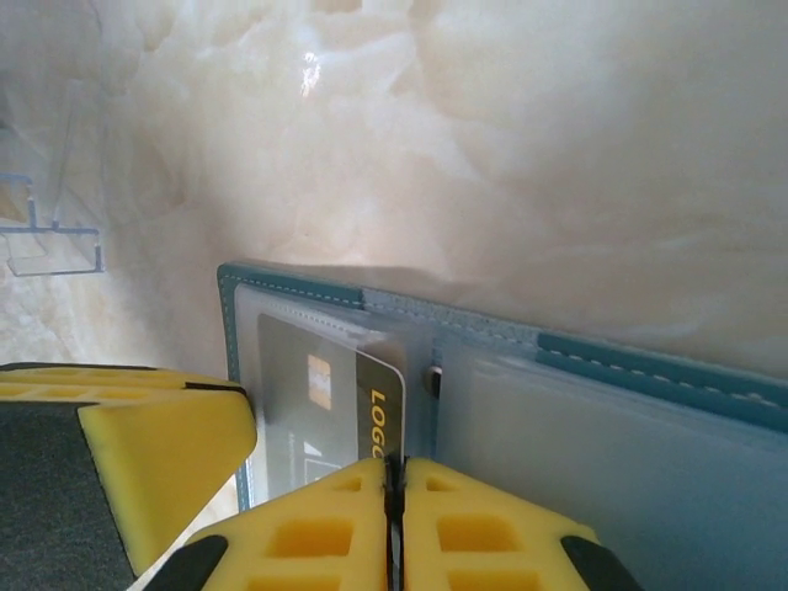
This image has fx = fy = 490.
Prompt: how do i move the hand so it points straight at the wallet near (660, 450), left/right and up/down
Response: 4.0 centimeters to the right and 2.0 centimeters up should do it.

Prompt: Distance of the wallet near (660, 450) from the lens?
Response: 7.3 centimeters from the camera.

